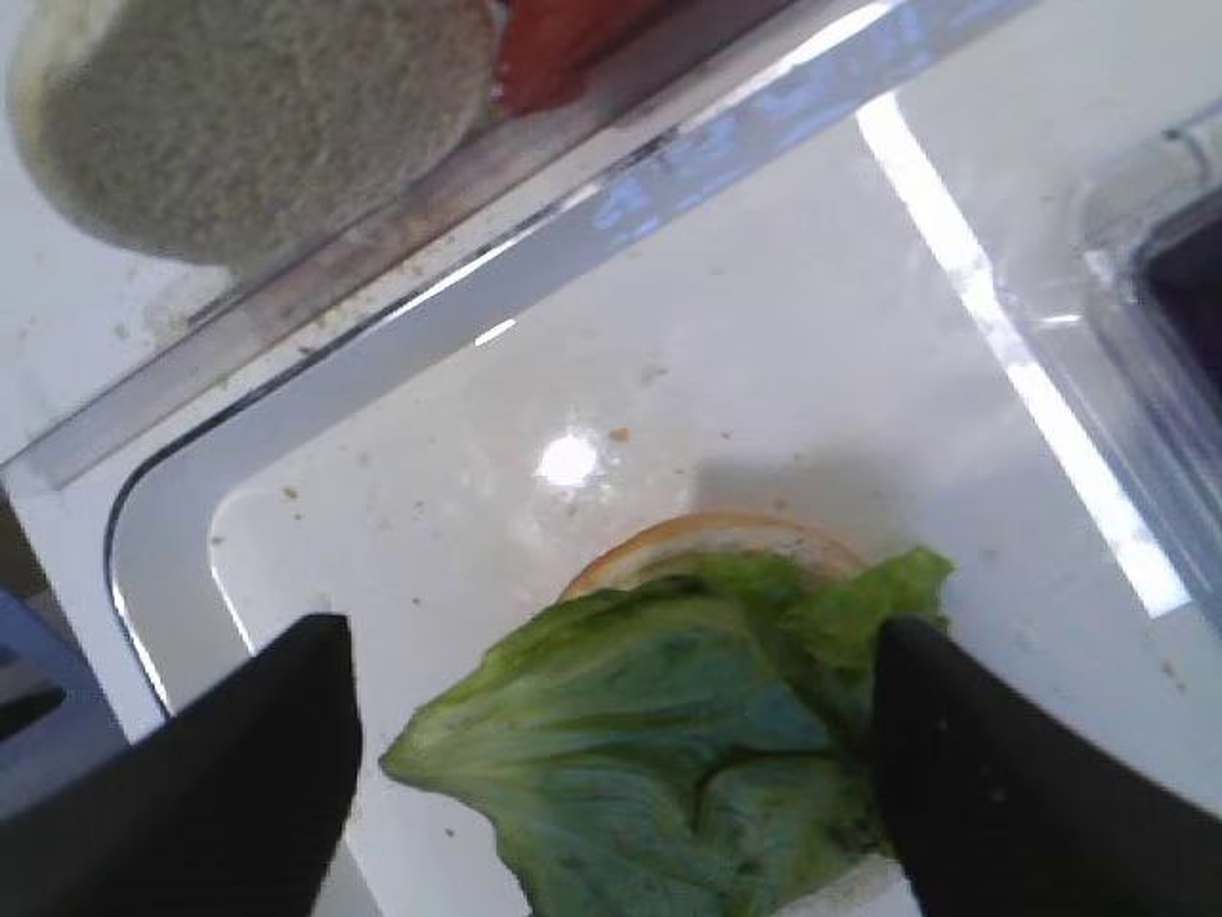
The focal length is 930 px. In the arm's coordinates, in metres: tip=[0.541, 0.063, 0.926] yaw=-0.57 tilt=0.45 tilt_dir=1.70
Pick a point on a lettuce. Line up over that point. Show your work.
Lettuce: at (655, 744)
Going straight down, the gripper lands at: (699, 598)
Offset right in the image ≈ -0.007 m
Offset up in the image ≈ -0.025 m
Image right, in the arm's axes = (cos(yaw), sin(yaw)) = (cos(-0.57), sin(-0.57)) = (0.842, -0.540)
Image up, in the arm's axes = (-sin(yaw), cos(yaw)) = (0.540, 0.842)
Move = offset right × image right + offset up × image up = -0.007 × (0.842, -0.540) + (-0.025) × (0.540, 0.842) = (-0.019, -0.017) m
New position = tip + move = (0.541, 0.063) + (-0.019, -0.017) = (0.522, 0.046) m
Length of the move = √((-0.019)² + (-0.017)²) = 0.025 m
Lined up already (within 0.02 m)? 0.025 ≥ 0.02, so no
